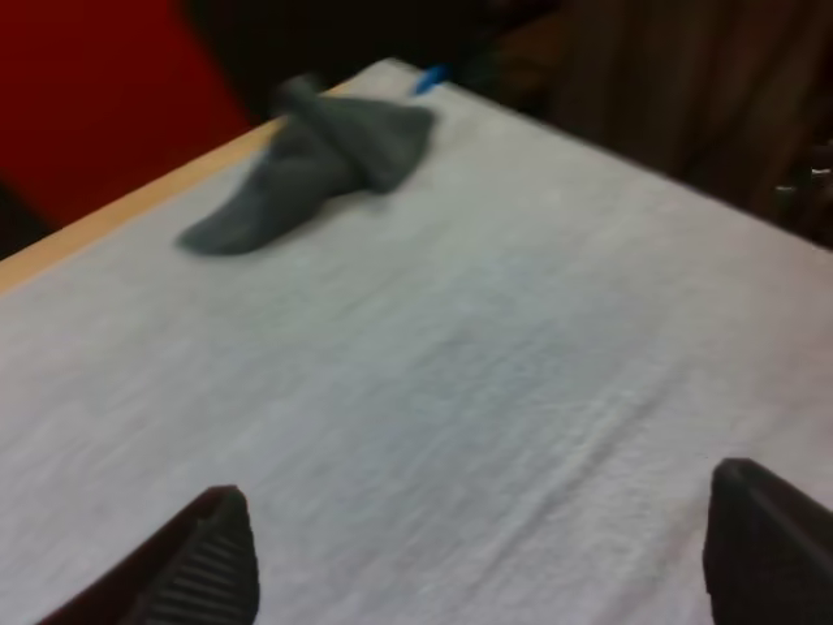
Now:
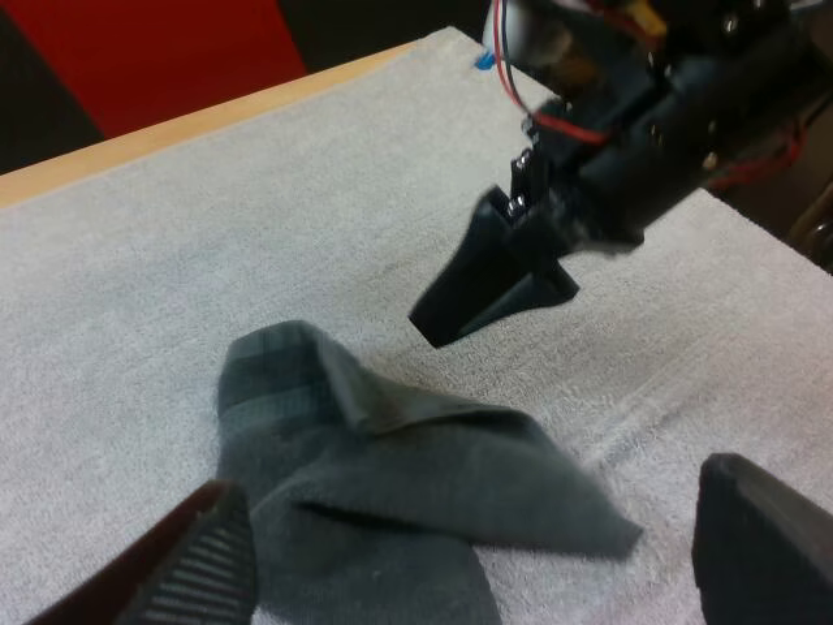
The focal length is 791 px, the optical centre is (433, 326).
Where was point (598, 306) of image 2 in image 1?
[561, 308]
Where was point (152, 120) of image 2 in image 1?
[104, 203]
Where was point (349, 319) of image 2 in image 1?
[315, 366]
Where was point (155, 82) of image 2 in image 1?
[100, 166]
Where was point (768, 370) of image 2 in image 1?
[740, 341]
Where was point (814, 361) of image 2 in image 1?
[784, 324]
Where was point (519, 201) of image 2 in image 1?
moved
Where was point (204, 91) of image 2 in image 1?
[151, 166]
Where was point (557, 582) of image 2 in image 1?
[558, 594]
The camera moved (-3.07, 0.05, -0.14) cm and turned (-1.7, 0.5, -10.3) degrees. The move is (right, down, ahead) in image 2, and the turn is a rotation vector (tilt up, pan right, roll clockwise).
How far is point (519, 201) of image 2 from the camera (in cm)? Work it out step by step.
In image 1: it moved, so can't triangulate
Depth ≈ 35.2 cm
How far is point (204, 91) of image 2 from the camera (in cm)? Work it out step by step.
In image 1: (151, 166)
Lens distortion: small
Corrected for the turn = (151, 166) rotated by (1.7, -0.5, 10.3) degrees = (177, 92)
Disparity in x = 177 − 204 = -27 px
Pixels from centre = 177 − 433 = -256 px
Depth = (focal length × move right − pixels from centre × move ahead) ÷ disparity = (791 × (-3.07) − (-256) × (-0.14)) ÷ (-27) = (-2428.37 − 35.84) ÷ (-27) = -2464.21 ÷ (-27) = 91.3 cm
